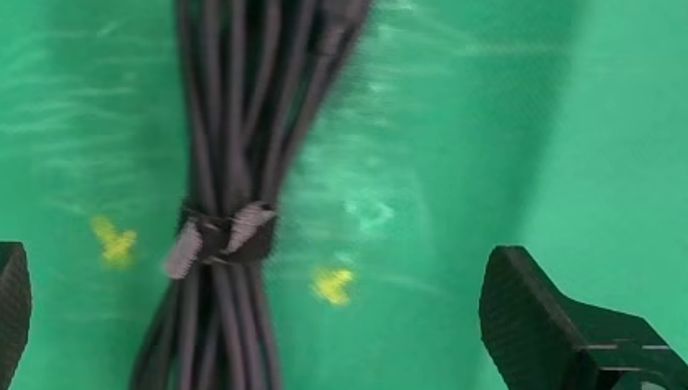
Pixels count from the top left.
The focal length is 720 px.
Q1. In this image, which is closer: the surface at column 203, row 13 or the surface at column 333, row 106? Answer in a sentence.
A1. The surface at column 203, row 13 is nearer the lens.

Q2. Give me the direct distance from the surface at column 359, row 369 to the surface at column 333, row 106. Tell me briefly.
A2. Around 8.5 cm, point to point.

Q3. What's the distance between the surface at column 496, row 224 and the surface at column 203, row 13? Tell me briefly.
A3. Roughly 10.9 cm in a straight line.

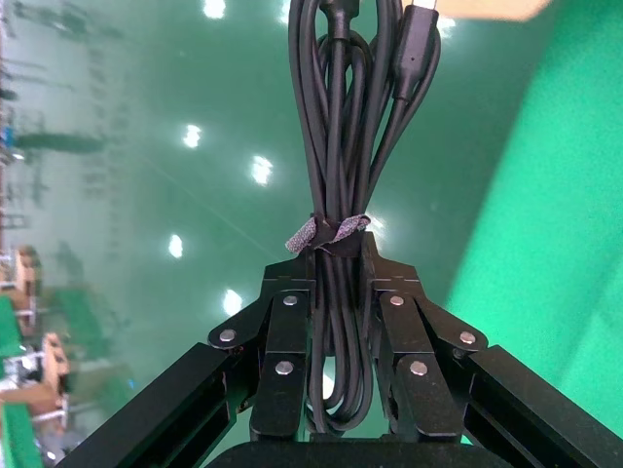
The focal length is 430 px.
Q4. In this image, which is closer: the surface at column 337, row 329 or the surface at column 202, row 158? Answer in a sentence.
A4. The surface at column 337, row 329 is nearer the lens.

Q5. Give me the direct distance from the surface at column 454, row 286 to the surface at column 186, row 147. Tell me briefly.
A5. Around 54.8 cm, point to point.

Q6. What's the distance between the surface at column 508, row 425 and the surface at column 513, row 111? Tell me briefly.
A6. Roughly 32.5 cm in a straight line.

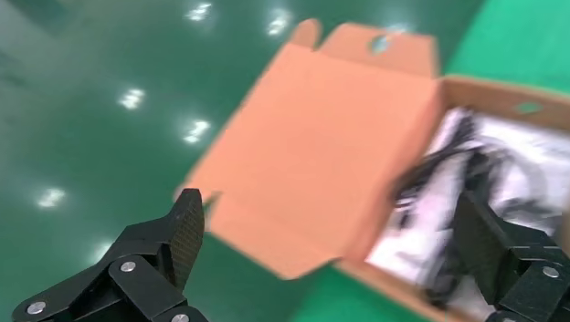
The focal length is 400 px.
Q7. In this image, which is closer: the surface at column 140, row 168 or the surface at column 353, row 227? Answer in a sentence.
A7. The surface at column 353, row 227 is nearer the lens.

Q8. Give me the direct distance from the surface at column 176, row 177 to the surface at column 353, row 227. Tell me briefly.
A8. Around 31.1 cm, point to point.

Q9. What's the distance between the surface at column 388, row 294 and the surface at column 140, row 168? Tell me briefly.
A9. Roughly 44.1 cm in a straight line.

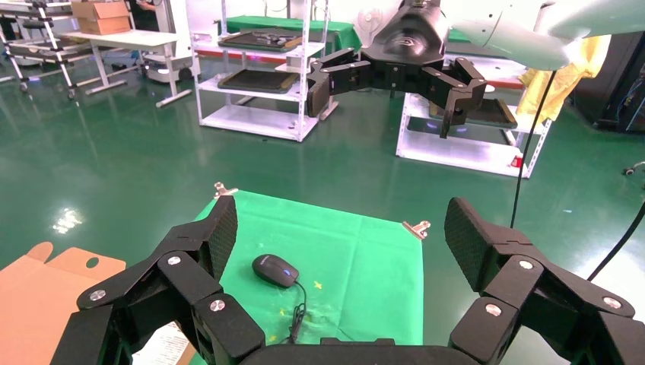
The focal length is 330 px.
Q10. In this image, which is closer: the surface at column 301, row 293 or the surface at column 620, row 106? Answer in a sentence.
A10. The surface at column 301, row 293 is nearer the lens.

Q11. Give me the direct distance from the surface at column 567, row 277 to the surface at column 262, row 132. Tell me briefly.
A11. Around 292.2 cm, point to point.

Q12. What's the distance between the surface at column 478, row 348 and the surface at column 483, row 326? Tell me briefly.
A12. Roughly 0.8 cm in a straight line.

